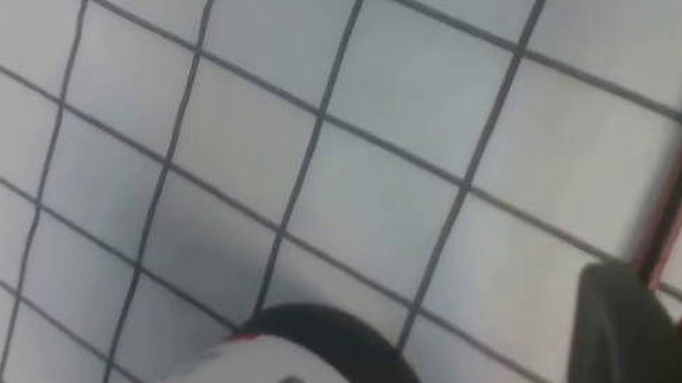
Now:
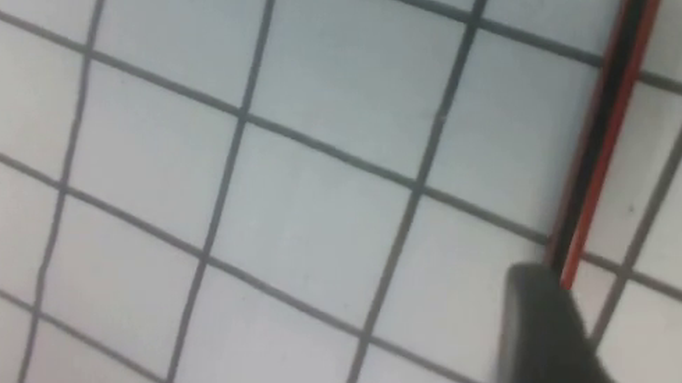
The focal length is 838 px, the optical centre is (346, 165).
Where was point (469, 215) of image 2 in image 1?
out of view
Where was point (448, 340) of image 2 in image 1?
[603, 38]
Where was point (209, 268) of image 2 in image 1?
out of view
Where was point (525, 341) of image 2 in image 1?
on the gripper
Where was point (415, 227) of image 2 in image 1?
out of view
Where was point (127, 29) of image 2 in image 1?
out of view
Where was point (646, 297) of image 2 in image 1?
out of view
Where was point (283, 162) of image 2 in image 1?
out of view
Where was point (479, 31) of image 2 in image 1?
out of view
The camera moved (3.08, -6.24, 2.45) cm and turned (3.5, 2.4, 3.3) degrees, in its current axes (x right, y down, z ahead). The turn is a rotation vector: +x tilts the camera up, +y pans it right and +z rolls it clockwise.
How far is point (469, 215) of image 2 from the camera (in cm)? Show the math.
Match in image 1: out of view, so can't triangulate
Depth ≈ 18.6 cm
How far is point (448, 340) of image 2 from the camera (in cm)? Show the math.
Match in image 1: (603, 38)
Lens distortion: small
Without the rotation = (603, 38) rotated by (-3.5, -2.4, -3.3) degrees = (557, 78)
Shift in y = 78 - 340 = -262 px
Pixels from centre = 78 - 165 = -87 px
Depth = (focal length * move down - pixels from centre * move ahead) / shift = (838 * (-6.24) - (-87) * 2.45) / (-262) = (-5229.12 - (-213.15)) / (-262) = -5015.97 / (-262) = 19.1 cm
